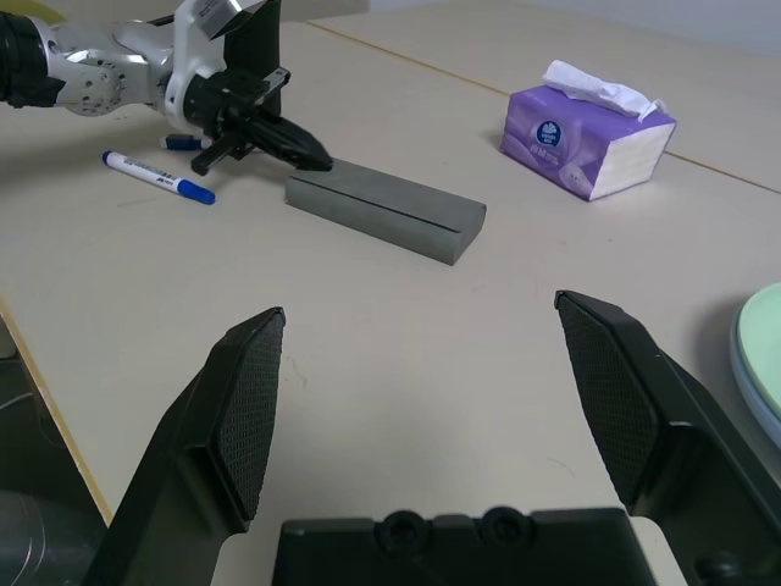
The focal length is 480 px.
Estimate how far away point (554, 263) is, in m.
0.364
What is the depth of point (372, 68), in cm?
68.8
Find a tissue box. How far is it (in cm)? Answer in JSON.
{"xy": [592, 137], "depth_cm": 40.5}
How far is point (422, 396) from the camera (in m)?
0.265
